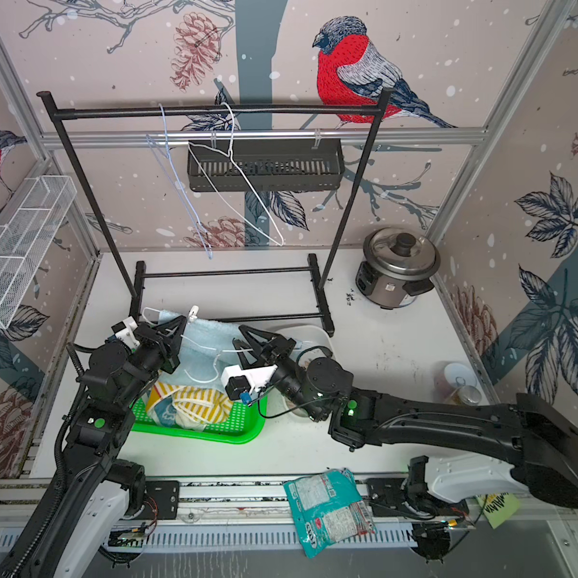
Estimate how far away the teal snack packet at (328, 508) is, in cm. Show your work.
Edge pixels: (294, 520), (361, 496)
True size: about 14.8 cm
Apparent size = sqrt((361 - 294)^2 + (520 - 496)^2) = 71 px
Focal length: about 350 px
Depth = focal length * true size / apparent size = 350 * 14.8 / 71 = 73.0 cm
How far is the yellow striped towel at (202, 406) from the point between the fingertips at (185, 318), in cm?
23.6
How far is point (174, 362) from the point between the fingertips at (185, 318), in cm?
9.7
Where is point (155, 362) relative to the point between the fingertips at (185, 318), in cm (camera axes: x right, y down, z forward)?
-4.0, 7.0, -9.0
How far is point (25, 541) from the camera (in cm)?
43.5
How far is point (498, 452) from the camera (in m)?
0.441
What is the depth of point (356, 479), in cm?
77.7
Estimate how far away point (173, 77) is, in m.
0.869
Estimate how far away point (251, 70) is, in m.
0.854
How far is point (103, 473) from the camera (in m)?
0.525
